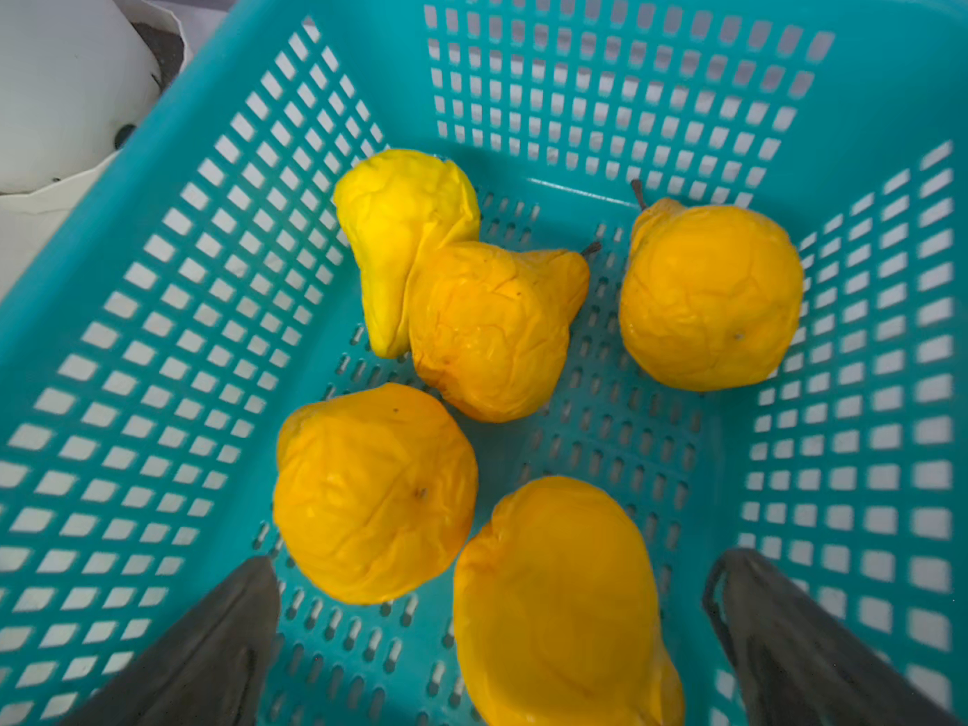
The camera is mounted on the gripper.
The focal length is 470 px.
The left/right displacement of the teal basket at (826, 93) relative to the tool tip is 0.12 m to the right.
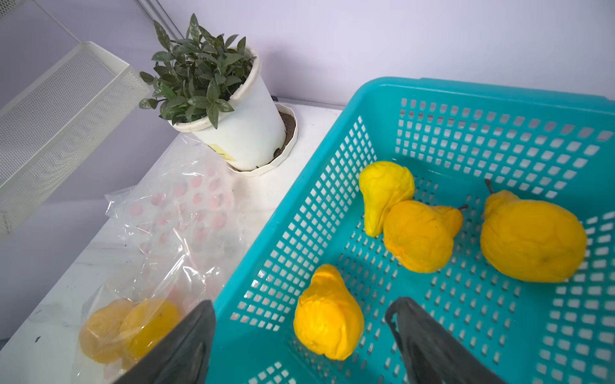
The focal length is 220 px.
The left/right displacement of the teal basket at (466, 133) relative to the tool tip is 0.18 m to the right.
